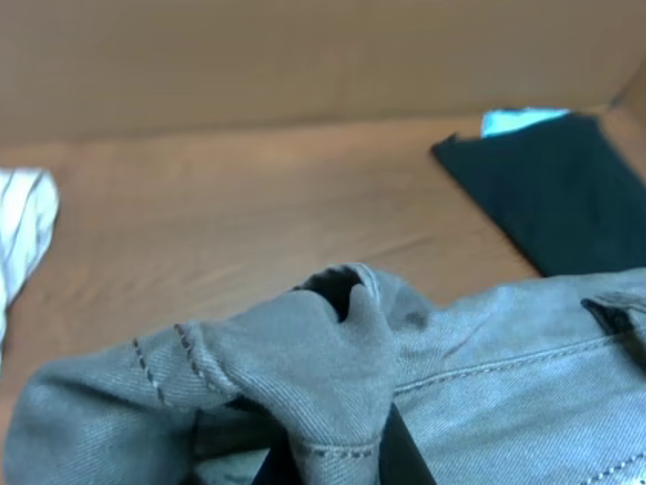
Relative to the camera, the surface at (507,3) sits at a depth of 77.0 cm.
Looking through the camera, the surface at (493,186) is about 84.8 cm away.
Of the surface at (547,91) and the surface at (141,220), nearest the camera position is the surface at (141,220).
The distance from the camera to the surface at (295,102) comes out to 81.7 cm.
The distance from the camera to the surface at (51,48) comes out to 62.5 cm.
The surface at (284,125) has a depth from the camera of 84.5 cm.
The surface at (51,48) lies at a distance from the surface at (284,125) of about 35.0 cm.
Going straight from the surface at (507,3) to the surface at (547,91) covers 27.6 cm.
